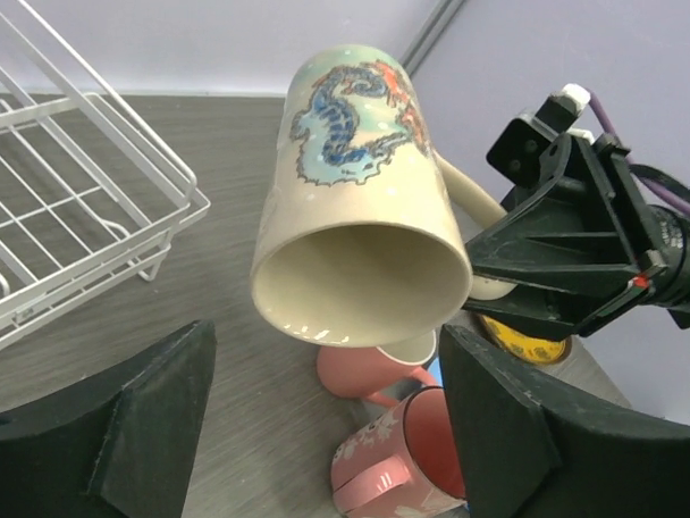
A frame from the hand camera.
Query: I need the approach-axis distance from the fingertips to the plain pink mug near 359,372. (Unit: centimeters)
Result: 13.2 centimeters
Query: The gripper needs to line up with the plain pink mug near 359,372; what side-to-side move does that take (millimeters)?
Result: right 26 millimeters
